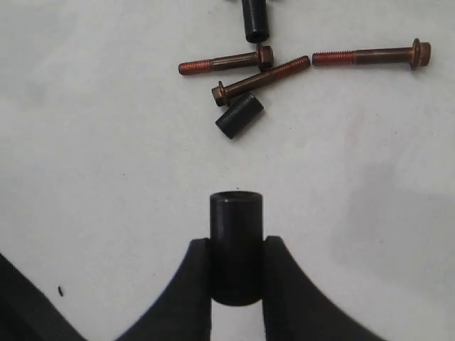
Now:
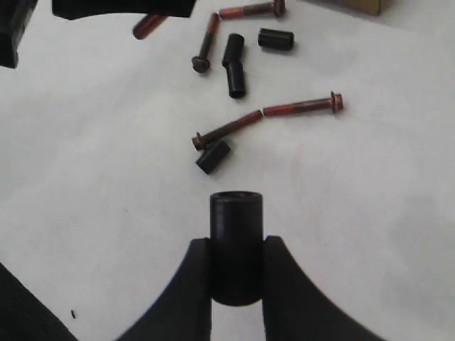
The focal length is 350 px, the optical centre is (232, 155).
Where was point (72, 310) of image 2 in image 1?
[59, 286]
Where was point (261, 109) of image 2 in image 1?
[310, 56]
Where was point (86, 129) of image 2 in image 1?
[70, 62]
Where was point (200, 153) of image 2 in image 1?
[221, 109]
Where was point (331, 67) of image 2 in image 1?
[415, 0]
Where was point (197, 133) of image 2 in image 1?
[220, 83]
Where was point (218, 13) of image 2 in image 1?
out of view
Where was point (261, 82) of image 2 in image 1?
[311, 13]
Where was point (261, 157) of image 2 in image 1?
[304, 121]
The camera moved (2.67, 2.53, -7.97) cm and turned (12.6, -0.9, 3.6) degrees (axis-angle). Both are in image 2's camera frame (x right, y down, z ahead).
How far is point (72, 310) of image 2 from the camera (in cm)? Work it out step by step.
In image 1: (59, 286)
Lens distortion: small
Without the rotation = (59, 286) rotated by (-12.6, 0.9, -3.6) degrees = (57, 394)
Parallax in y = 394 - 310 = 84 px
Pixels from centre = 394 - 155 = 239 px
Depth = (focal length * move down - pixels from centre * move ahead) / parallax = (350 * 2.53 - 239 * (-7.97)) / 84 = (885.5 - (-1904.83)) / 84 = 2790.33 / 84 = 33.2 cm
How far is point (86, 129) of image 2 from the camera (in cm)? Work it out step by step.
In image 1: (70, 62)
Lens distortion: small
Without the rotation = (70, 62) rotated by (-12.6, 0.9, -3.6) degrees = (78, 151)
Parallax in y = 151 - 129 = 22 px
Pixels from centre = 151 - 155 = -4 px
Depth = (focal length * move down - pixels from centre * move ahead) / parallax = (350 * 2.53 - (-4) * (-7.97)) / 22 = (885.5 - 31.88) / 22 = 853.62 / 22 = 38.8 cm
